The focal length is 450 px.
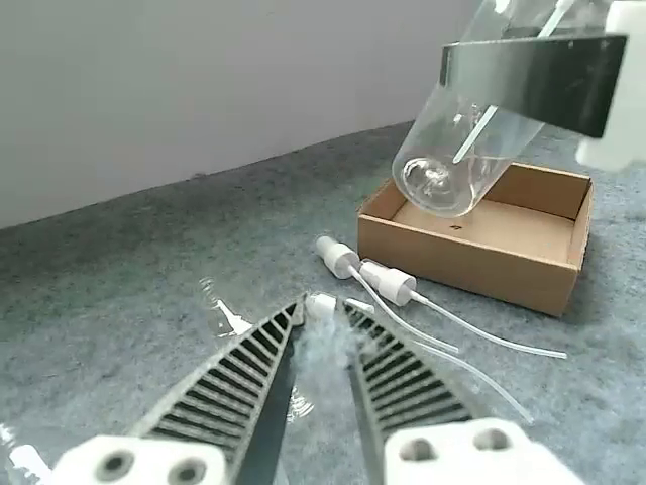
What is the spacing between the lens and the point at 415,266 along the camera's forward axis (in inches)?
13.32

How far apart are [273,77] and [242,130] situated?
6.7cm

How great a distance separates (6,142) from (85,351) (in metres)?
0.219

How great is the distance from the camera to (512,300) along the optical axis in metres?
0.315

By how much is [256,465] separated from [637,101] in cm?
10.9

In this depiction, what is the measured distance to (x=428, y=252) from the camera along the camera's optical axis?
32.6 centimetres

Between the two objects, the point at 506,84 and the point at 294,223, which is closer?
the point at 506,84

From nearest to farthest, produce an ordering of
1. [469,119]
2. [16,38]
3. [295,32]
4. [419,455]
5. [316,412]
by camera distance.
1. [419,455]
2. [469,119]
3. [316,412]
4. [16,38]
5. [295,32]

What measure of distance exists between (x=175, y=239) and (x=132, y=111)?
14.0 centimetres

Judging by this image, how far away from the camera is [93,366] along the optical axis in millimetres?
278

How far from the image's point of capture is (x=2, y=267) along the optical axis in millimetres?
365

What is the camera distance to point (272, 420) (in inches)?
3.94

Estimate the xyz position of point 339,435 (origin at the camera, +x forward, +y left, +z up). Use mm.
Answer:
(237, -8, -100)

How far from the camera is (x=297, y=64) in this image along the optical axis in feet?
1.677

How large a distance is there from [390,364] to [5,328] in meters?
0.306

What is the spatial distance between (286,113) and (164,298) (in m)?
0.285

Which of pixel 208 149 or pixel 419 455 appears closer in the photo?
pixel 419 455

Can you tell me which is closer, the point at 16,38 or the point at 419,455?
the point at 419,455

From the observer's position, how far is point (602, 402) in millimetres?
252

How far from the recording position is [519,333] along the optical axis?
0.973 feet

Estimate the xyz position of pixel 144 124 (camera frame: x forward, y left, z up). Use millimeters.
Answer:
(448, 175, 115)

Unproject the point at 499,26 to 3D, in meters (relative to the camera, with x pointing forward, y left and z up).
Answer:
(0.142, -0.054, 0.067)

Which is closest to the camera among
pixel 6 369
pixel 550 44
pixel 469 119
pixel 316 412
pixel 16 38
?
pixel 550 44
